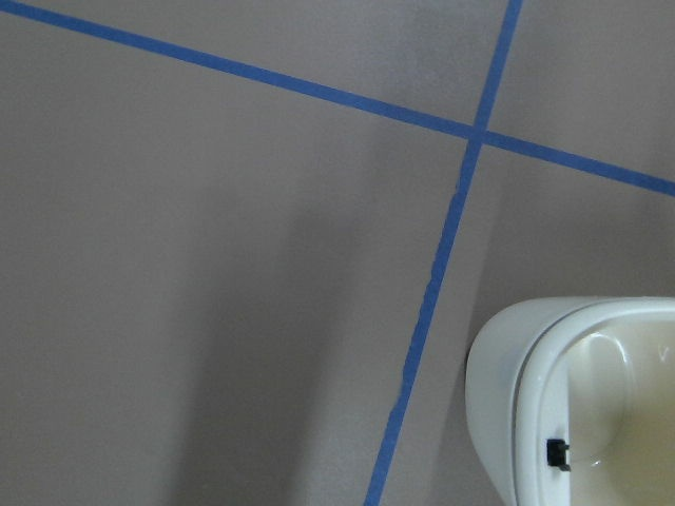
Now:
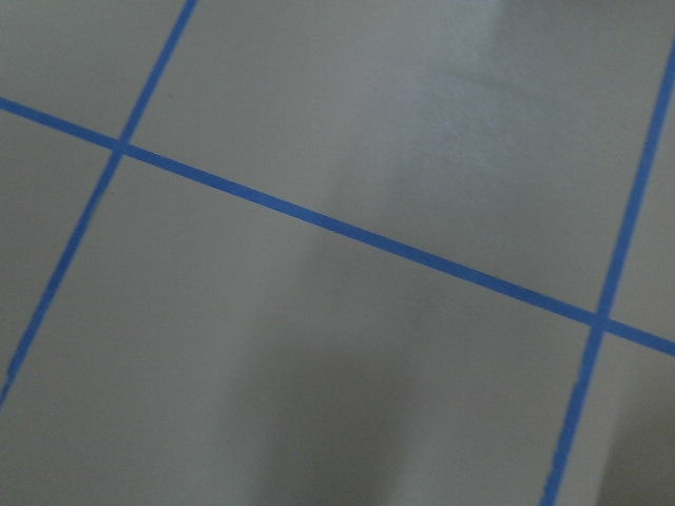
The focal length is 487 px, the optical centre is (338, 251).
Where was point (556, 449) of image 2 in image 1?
[436, 259]
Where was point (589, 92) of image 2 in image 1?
out of view
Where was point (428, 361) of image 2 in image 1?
[311, 187]
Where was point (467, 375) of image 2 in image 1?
[349, 198]
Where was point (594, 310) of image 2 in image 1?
[471, 124]
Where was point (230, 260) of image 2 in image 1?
[104, 105]
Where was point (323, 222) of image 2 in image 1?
[197, 58]
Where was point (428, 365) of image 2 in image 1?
[311, 191]
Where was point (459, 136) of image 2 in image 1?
out of view
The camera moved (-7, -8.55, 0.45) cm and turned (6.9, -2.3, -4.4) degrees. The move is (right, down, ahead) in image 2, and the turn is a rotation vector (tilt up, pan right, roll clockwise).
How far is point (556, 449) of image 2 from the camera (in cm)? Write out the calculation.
Match in image 1: (436, 259)
Lens distortion: small
With the camera's turn undone = (436, 259) rotated by (-6.9, 2.3, 4.4) degrees = (454, 327)
Shift in y = 327 − 449 = -122 px
Pixels from centre = 327 − 251 = 76 px
Depth = (focal length × move down − pixels from centre × move ahead) / shift = (487 × (-8.55) − 76 × 0.45) / (-122) = (-4163.85 − 34.2) / (-122) = -4198.05 / (-122) = 34.4 cm
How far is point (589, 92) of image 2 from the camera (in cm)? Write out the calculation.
Match in image 1: out of view, so can't triangulate
Estimated depth ≈ 39.0 cm
